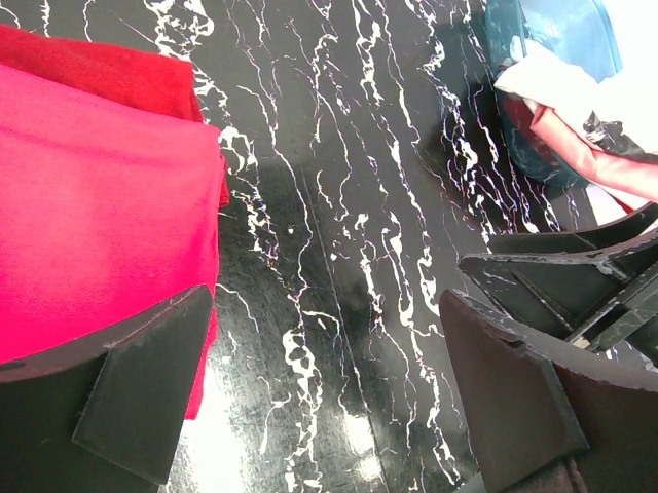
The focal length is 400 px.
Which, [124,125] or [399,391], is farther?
[399,391]

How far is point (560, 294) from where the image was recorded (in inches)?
9.38

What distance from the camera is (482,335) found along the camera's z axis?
112 mm

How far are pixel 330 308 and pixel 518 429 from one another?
0.285 meters

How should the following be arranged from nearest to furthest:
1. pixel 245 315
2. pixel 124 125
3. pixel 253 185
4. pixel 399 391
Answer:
pixel 124 125, pixel 245 315, pixel 253 185, pixel 399 391

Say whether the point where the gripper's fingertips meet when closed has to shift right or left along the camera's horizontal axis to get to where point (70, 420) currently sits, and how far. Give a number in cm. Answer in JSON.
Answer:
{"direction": "left", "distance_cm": 4.5}

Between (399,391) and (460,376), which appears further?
(399,391)

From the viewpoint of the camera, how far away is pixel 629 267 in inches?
8.40

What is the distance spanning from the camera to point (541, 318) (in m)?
0.247

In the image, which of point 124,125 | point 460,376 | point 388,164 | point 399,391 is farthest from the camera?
point 388,164

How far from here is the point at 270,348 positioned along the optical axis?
33.7cm

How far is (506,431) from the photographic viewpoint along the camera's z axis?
0.097 m

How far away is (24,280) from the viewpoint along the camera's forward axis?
22.5 centimetres

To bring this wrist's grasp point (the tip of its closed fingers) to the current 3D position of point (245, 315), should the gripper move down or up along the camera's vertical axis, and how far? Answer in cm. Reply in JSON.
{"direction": "down", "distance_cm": 3.5}

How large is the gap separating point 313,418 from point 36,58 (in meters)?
0.339

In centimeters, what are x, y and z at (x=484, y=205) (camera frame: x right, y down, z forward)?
(19.8, -5.7, 51.4)

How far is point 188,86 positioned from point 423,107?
289mm

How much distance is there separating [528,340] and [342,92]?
39.5 cm

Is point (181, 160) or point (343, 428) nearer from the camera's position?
point (181, 160)

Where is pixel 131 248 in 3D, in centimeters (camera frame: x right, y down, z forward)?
(-12.8, -0.1, 25.6)

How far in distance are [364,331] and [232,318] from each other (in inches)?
5.05

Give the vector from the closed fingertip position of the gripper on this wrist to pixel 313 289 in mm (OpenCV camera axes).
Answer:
(-14, 16, 219)

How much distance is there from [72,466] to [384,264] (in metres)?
0.356

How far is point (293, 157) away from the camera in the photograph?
1.272ft

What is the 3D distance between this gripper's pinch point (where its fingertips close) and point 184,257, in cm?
15.7

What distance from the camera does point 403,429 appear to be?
1.254ft

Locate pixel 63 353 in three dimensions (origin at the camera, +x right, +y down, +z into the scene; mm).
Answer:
(-57, 22, 85)
